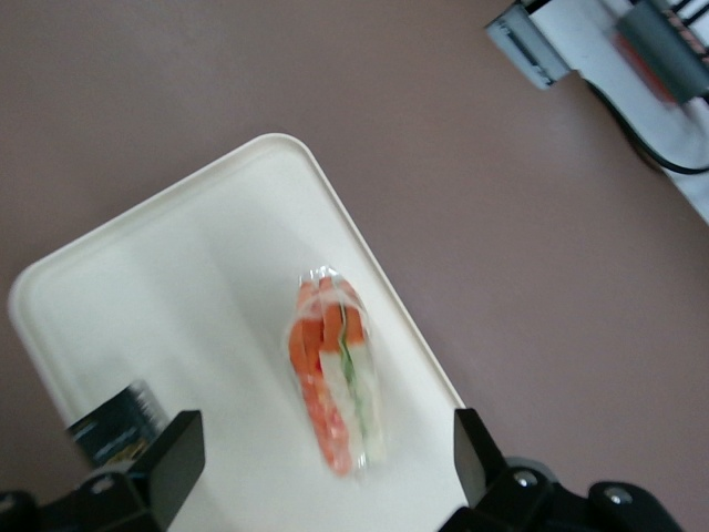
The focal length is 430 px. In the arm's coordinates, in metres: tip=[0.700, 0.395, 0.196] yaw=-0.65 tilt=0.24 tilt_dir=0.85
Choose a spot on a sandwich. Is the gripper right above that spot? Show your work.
Sandwich: at (332, 381)
Where the gripper would land: (341, 374)
Offset right in the image ≈ -0.005 m
Offset up in the image ≈ -0.005 m
Image right, in the arm's axes = (cos(yaw), sin(yaw)) = (cos(-0.65), sin(-0.65)) = (0.796, -0.605)
Image up, in the arm's axes = (-sin(yaw), cos(yaw)) = (0.605, 0.796)
Move = offset right × image right + offset up × image up = -0.005 × (0.796, -0.605) + (-0.005) × (0.605, 0.796) = (-0.007, -0.001) m
New position = tip + move = (0.700, 0.395) + (-0.007, -0.001) = (0.693, 0.394) m
Distance to move = √((-0.007)² + (-0.001)²) = 0.007 m
Lined up (within 0.02 m)? 0.007 < 0.02, so yes
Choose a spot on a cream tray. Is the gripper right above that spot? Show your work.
Cream tray: at (199, 289)
Where the gripper would land: (341, 374)
Offset right in the image ≈ -0.117 m
Offset up in the image ≈ 0.057 m
Image right, in the arm's axes = (cos(yaw), sin(yaw)) = (cos(-0.65), sin(-0.65)) = (0.796, -0.605)
Image up, in the arm's axes = (-sin(yaw), cos(yaw)) = (0.605, 0.796)
Move = offset right × image right + offset up × image up = -0.117 × (0.796, -0.605) + 0.057 × (0.605, 0.796) = (-0.059, 0.116) m
New position = tip + move = (0.700, 0.395) + (-0.059, 0.116) = (0.641, 0.511) m
Distance to move = √((-0.059)² + 0.116²) = 0.130 m
Lined up (within 0.02 m)? 0.130 ≥ 0.02, so no
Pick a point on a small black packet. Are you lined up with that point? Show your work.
Small black packet: at (116, 427)
Where the gripper would land: (341, 374)
Offset right in the image ≈ -0.165 m
Offset up in the image ≈ -0.044 m
Image right, in the arm's axes = (cos(yaw), sin(yaw)) = (cos(-0.65), sin(-0.65)) = (0.796, -0.605)
Image up, in the arm's axes = (-sin(yaw), cos(yaw)) = (0.605, 0.796)
Move = offset right × image right + offset up × image up = -0.165 × (0.796, -0.605) + (-0.044) × (0.605, 0.796) = (-0.158, 0.065) m
New position = tip + move = (0.700, 0.395) + (-0.158, 0.065) = (0.542, 0.460) m
Distance to move = √((-0.158)² + 0.065²) = 0.171 m
Lined up (within 0.02 m)? 0.171 ≥ 0.02, so no
